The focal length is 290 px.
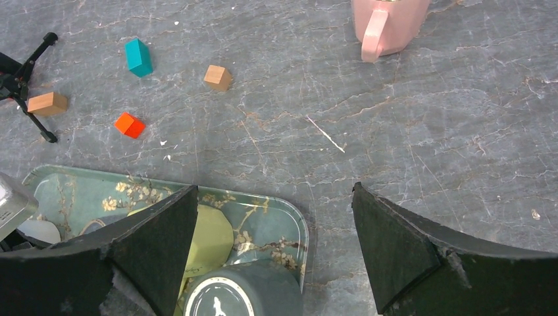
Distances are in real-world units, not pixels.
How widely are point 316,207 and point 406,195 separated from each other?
10.2 cm

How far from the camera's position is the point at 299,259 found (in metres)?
0.321

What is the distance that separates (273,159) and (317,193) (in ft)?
0.231

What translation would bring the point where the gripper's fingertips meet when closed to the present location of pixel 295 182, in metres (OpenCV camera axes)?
(0.024, 0.012, 0.201)

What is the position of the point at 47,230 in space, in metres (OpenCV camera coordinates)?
(-0.325, 0.101, 0.398)

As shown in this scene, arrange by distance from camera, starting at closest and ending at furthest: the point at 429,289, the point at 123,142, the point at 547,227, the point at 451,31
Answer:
1. the point at 429,289
2. the point at 547,227
3. the point at 451,31
4. the point at 123,142

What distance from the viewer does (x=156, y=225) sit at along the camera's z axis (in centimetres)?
9.8

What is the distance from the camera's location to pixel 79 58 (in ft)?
1.615

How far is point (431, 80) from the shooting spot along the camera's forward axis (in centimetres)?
34.0

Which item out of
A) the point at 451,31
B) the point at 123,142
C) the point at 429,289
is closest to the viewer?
the point at 429,289

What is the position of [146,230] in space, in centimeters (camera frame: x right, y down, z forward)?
(-4.2, 2.3, 9.1)

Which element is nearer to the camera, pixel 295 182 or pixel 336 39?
pixel 295 182

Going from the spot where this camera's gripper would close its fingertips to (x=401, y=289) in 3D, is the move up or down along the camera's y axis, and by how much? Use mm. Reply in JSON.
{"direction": "down", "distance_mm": 25}

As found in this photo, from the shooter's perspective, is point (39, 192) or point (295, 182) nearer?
point (295, 182)

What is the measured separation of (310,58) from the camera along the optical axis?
386 millimetres

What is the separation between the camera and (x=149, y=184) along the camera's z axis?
1.270ft

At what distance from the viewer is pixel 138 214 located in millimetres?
103

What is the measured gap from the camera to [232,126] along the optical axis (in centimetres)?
38.9

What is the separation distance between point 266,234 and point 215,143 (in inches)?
5.58

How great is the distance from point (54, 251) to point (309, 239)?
0.290 metres

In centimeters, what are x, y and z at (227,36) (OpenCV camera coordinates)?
(-7.6, -18.5, 42.7)

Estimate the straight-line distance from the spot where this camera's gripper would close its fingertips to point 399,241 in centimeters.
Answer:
7.1

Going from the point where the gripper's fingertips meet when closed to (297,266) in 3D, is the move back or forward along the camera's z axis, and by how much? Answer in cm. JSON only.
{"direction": "forward", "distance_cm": 17.1}

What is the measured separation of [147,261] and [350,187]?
0.274 meters

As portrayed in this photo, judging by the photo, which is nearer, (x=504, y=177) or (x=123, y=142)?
(x=504, y=177)

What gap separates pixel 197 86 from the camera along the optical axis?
0.419 metres

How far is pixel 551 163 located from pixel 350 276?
0.239 metres
